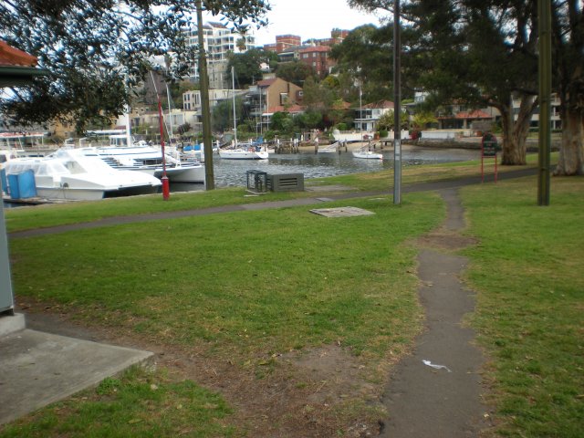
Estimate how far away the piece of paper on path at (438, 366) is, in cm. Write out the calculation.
Edges: (421, 361), (451, 371)
True size ≈ 26.9 cm
Size in pixels = √((451 - 421)² + (371 - 361)²) = 32 px
Focal length ≈ 580 px
Distance from the camera = focal length × true size / size in pixels = 580 × 26.9 / 32 = 487.6 cm
